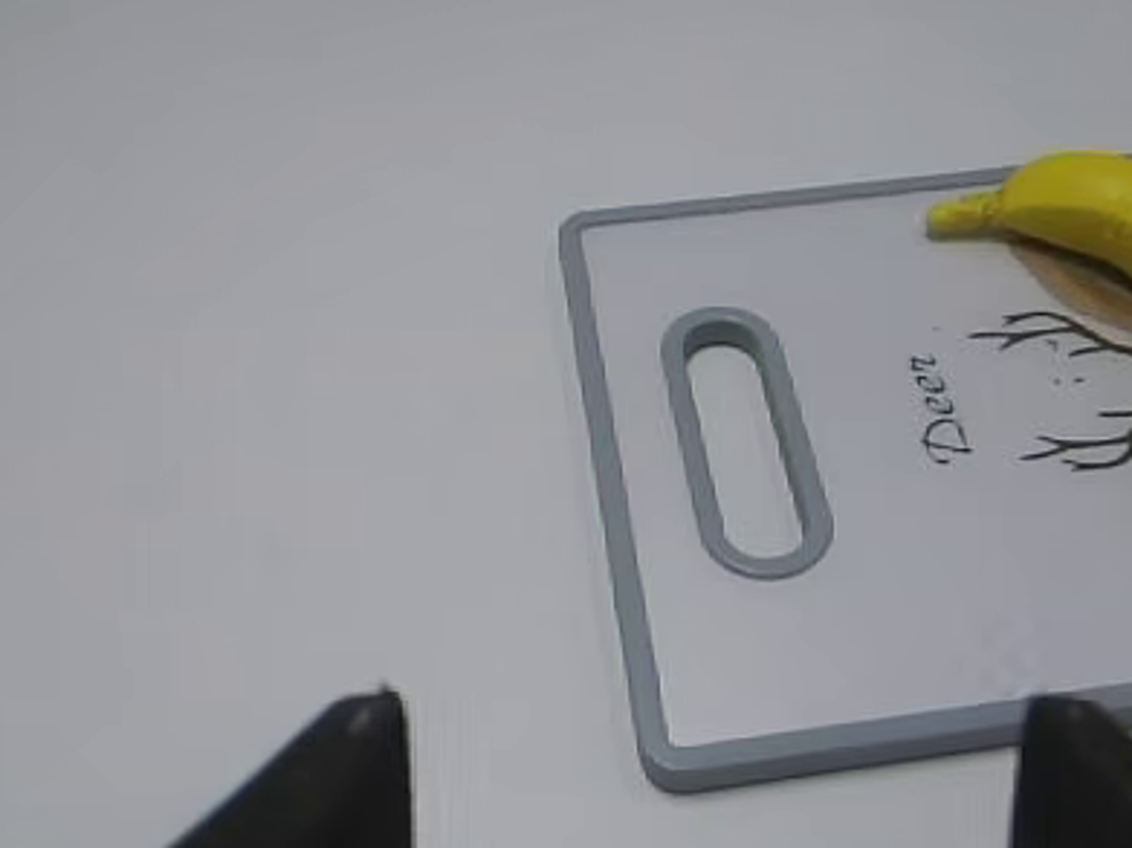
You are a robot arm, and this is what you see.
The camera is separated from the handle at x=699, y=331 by 48 cm.
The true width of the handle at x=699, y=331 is 4 cm.
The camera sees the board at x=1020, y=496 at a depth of 43 cm.
